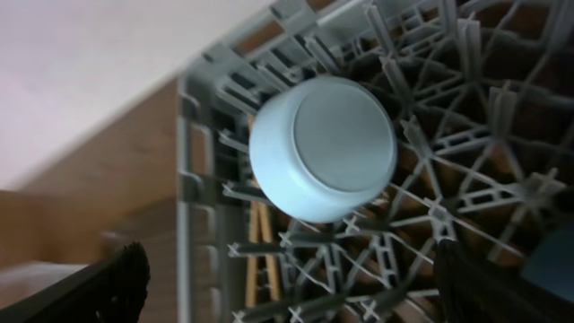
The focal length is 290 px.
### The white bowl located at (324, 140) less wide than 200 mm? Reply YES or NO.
YES

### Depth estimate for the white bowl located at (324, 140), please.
Roughly 20.1 cm from the viewpoint.

